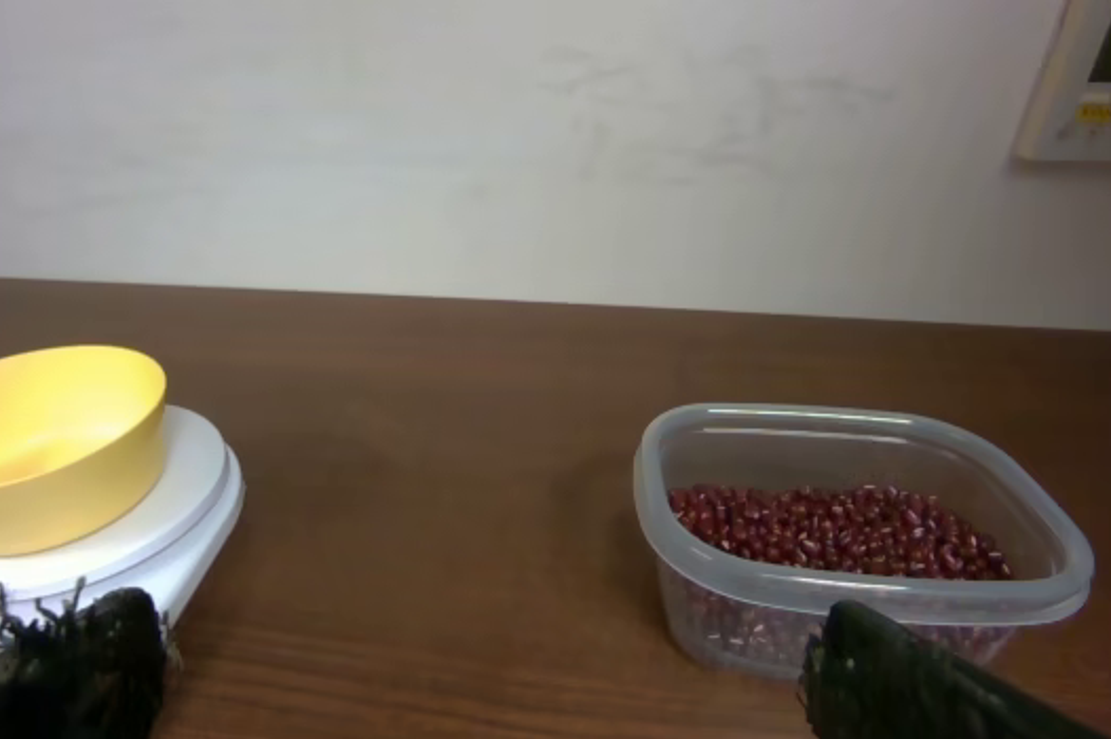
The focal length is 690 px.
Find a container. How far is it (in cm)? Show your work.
Pixel: (712, 613)
Endpoints: (647, 542), (1088, 542)
Span in the image = 1088 - 647 = 441 px
Real span ~ 15.8 cm
Depth = focal length * real span / span in the image = 690 * 15.8 / 441 = 24.7 cm
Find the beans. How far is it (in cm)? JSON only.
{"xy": [839, 526], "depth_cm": 29.6}
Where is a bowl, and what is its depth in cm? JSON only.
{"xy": [15, 442], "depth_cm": 34.6}
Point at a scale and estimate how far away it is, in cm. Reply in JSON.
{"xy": [186, 526], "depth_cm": 31.7}
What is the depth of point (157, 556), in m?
0.307
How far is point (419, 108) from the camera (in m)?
0.560
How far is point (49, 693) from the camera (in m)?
0.072
